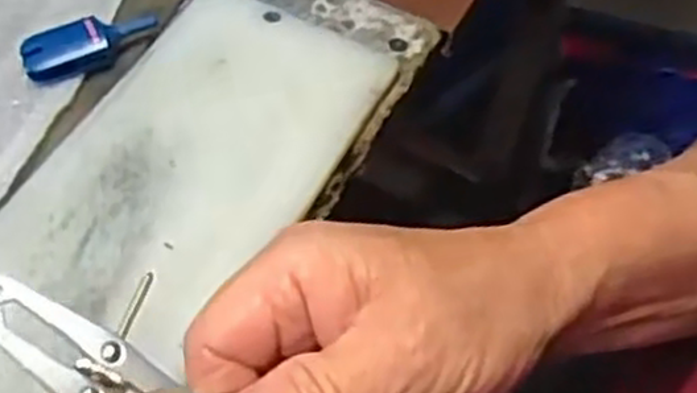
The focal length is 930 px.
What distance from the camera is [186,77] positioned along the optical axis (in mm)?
366

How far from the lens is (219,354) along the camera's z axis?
244 millimetres

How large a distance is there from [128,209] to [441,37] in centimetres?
15.9

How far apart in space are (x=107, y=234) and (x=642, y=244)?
167 mm

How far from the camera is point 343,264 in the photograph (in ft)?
0.811

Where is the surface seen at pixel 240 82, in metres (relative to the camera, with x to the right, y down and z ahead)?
(-0.043, -0.045, 0.368)

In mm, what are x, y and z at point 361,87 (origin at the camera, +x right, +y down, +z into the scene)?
(5, -43, 374)

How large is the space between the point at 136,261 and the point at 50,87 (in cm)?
9.5

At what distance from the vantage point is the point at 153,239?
0.318m

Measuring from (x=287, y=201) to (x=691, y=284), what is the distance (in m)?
0.130

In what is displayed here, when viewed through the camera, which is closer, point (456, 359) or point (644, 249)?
point (456, 359)

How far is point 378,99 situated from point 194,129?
74 mm

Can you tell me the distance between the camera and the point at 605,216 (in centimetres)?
28.3

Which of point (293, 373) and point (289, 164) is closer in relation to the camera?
point (293, 373)

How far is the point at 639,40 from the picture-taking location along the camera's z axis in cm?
135.5

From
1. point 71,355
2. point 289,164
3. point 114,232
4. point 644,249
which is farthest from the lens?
point 289,164

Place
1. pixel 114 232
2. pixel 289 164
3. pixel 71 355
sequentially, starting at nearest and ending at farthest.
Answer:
1. pixel 71 355
2. pixel 114 232
3. pixel 289 164

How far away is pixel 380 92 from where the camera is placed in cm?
37.3

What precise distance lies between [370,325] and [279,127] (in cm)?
13.3

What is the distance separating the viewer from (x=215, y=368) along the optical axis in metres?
0.244

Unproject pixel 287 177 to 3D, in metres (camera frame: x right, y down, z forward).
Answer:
(-0.023, -0.007, 0.346)

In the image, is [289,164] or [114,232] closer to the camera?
[114,232]

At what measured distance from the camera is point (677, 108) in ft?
4.291
